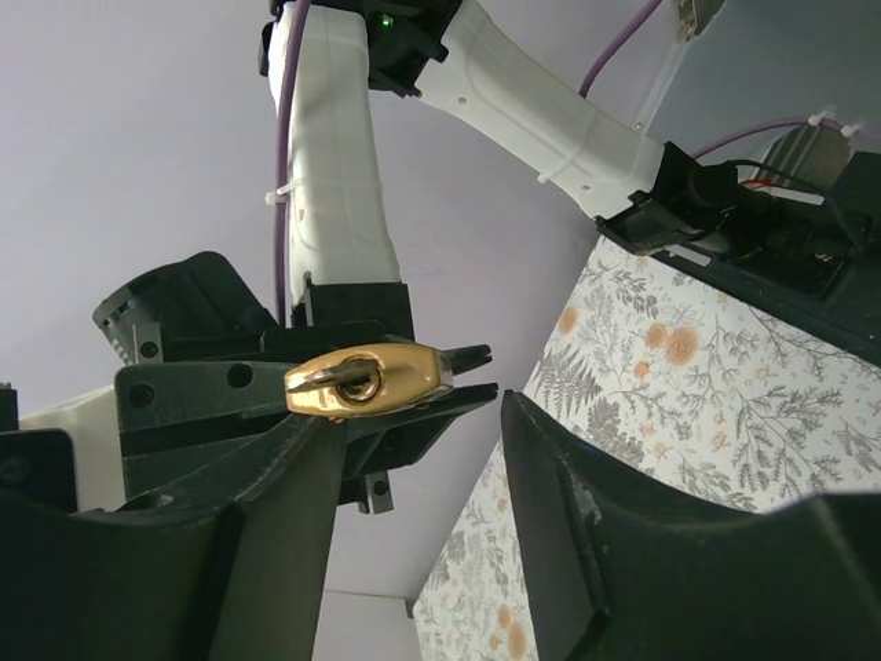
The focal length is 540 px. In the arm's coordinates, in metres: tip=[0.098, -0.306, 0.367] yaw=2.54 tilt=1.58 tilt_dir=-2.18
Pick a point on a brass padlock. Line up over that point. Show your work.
Brass padlock: at (372, 379)
Where the gripper would land: (440, 404)
Error right in the picture ≈ 0.036 m (measured parallel to the ground, though from here the point appears left of the landing spot)
Error up in the picture ≈ -0.024 m (measured parallel to the ground, though from here the point appears above the landing spot)
Picture right, in the arm's axes = (cos(yaw), sin(yaw)) = (cos(2.54), sin(2.54)) = (-0.824, 0.566)
Picture up, in the arm's axes = (-sin(yaw), cos(yaw)) = (-0.566, -0.824)
Move = error right × picture right + error up × picture up = 0.036 × (-0.824, 0.566) + (-0.024) × (-0.566, -0.824) = (-0.016, 0.040) m
Goal = tip + move = (0.098, -0.306) + (-0.016, 0.040) = (0.082, -0.266) m
Distance to move = √((-0.016)² + 0.040²) = 0.043 m
Lined up to begin with (within 0.02 m)? 0.043 ≥ 0.02, so no
